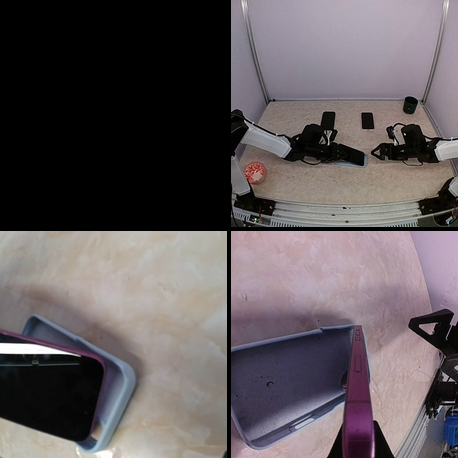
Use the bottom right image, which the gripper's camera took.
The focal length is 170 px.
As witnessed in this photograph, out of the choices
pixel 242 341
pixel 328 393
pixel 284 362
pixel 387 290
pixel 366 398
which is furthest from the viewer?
pixel 387 290

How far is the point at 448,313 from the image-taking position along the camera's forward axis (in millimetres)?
220

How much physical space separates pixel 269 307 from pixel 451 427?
81.4 centimetres

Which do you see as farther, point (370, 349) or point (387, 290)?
point (387, 290)

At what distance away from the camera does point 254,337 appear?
4.41 inches

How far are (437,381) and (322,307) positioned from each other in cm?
45.5

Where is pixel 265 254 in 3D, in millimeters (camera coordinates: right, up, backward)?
(-69, 76, -119)

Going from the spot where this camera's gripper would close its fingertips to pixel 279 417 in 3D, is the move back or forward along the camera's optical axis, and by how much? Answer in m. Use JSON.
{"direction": "forward", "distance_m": 0.026}

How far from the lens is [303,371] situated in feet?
0.466

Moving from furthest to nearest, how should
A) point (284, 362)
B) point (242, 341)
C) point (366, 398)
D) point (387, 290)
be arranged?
1. point (387, 290)
2. point (284, 362)
3. point (242, 341)
4. point (366, 398)

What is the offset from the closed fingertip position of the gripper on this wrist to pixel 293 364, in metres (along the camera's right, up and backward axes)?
(-0.051, 0.035, -0.042)

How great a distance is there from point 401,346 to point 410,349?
4.4 centimetres

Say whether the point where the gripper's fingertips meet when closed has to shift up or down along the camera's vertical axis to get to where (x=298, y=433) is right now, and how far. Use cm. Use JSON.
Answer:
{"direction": "down", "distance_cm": 2.7}

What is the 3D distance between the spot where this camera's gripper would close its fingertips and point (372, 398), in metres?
0.126

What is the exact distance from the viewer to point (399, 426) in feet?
0.885

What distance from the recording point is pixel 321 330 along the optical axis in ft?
0.520

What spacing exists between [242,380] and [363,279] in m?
0.190

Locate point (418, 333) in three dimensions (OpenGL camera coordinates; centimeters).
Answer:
(11.0, 1.6, -23.4)

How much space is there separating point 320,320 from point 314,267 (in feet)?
0.186

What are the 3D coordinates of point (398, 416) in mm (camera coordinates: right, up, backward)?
(95, -130, -270)

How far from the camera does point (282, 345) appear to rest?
12.9cm

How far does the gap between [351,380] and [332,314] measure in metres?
0.109

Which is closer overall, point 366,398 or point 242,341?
point 366,398

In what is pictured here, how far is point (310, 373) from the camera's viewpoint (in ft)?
0.481

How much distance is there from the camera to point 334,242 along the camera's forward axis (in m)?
0.181

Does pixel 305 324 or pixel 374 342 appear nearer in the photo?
pixel 305 324

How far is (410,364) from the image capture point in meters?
0.322
